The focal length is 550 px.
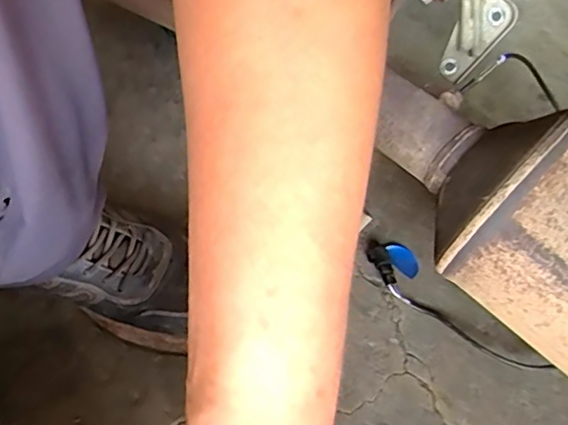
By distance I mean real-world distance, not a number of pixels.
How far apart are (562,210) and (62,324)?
1.321 feet

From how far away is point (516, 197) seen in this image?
0.350 metres

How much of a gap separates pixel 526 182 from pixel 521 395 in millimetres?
201

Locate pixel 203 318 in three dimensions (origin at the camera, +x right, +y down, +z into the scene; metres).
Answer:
(-0.027, 0.035, 0.182)

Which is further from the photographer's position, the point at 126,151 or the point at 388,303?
the point at 126,151

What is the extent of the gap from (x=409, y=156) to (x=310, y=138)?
27.1 cm

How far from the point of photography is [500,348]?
0.476 meters

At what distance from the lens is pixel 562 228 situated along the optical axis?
342mm

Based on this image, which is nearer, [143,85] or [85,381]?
[85,381]

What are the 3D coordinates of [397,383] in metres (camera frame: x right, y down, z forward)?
(0.091, 0.139, 0.458)

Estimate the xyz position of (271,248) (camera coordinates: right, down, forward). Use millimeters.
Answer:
(-4, 11, 170)

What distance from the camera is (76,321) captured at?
479 mm

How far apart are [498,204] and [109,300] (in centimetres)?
29.0

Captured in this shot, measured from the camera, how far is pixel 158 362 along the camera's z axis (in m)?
0.457

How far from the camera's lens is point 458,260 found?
38.6 cm

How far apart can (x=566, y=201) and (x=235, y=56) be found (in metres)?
0.249

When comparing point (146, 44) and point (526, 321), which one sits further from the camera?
point (146, 44)

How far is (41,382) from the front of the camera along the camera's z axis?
44.7 cm

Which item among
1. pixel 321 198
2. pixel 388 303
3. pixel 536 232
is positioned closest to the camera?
pixel 321 198

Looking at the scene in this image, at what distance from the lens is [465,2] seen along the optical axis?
1.730 ft

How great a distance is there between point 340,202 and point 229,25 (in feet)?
0.229

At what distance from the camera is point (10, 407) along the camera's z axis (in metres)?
0.432

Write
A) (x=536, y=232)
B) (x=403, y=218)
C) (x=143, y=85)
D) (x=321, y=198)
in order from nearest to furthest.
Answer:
(x=321, y=198) → (x=536, y=232) → (x=403, y=218) → (x=143, y=85)
